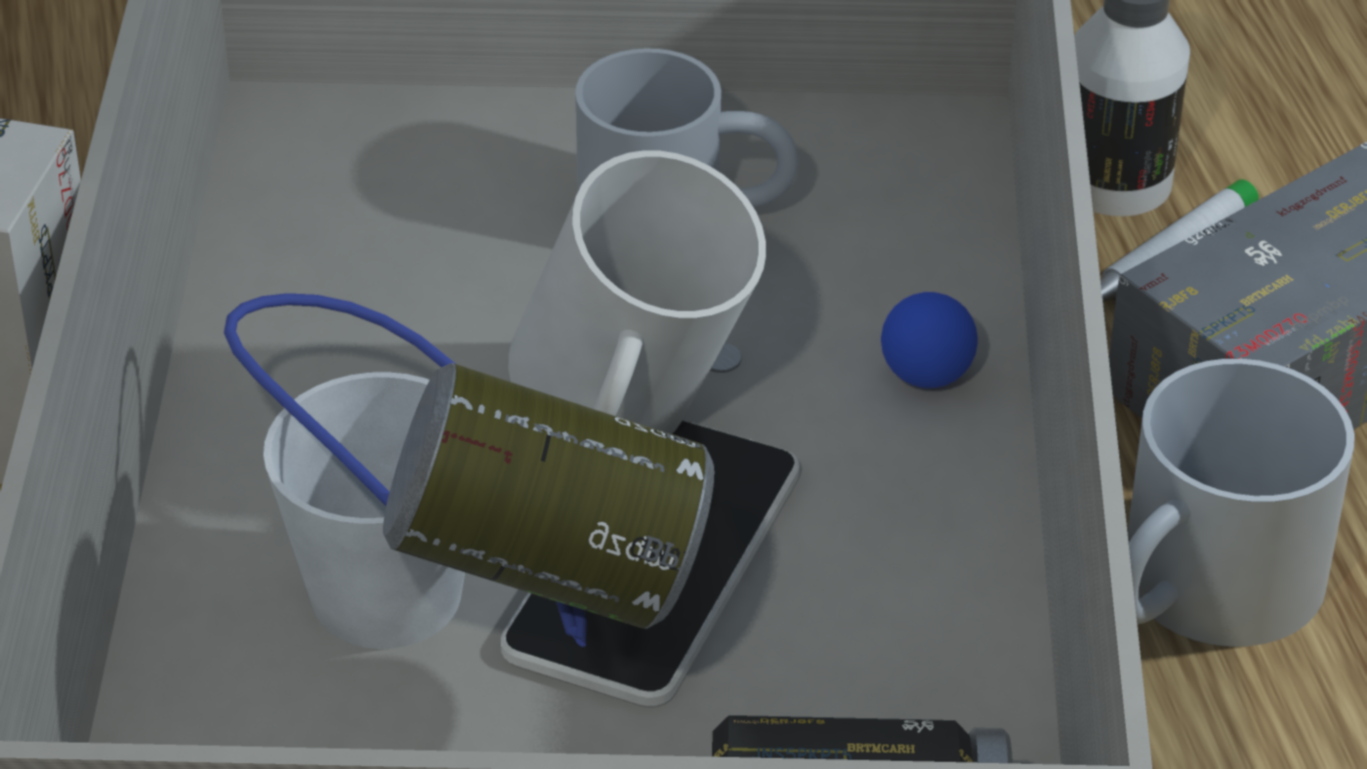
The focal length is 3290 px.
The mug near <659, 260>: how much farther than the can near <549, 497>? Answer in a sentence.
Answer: It's 0.21 m farther away.
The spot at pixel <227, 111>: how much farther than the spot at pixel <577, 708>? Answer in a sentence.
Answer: It's 0.29 m farther away.
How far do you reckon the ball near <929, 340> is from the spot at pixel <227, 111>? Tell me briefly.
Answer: Around 0.39 m.
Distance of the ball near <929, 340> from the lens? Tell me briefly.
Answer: Close to 1.43 m.
